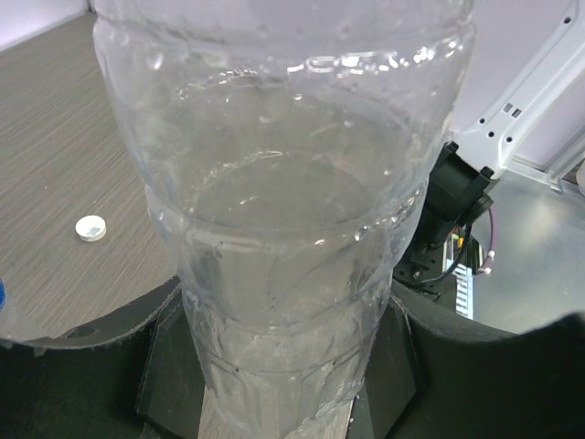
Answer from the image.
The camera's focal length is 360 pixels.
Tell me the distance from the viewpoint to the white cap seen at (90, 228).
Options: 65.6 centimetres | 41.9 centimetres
41.9 centimetres
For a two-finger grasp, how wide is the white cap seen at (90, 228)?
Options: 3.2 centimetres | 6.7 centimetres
3.2 centimetres
